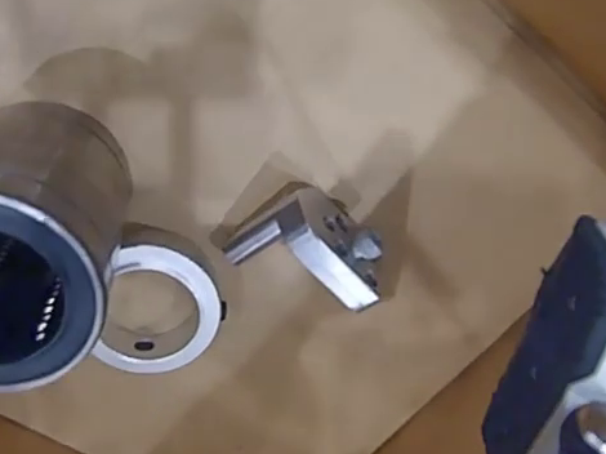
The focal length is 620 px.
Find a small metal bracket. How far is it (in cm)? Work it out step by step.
Location: (316, 249)
Opposite edges: (250, 215), (376, 266)
Size in pixels = √((376 − 250)² + (266 − 215)²) = 136 px
Actual size ≈ 4.3 cm
Distance from the camera = focal length × actual size ÷ size in pixels = 620 × 4.3 ÷ 136 = 19.6 cm
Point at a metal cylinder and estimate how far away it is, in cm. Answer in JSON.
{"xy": [30, 201], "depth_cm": 12.4}
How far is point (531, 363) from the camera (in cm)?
9.2
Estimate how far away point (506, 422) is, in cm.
9.3
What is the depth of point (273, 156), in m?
0.195
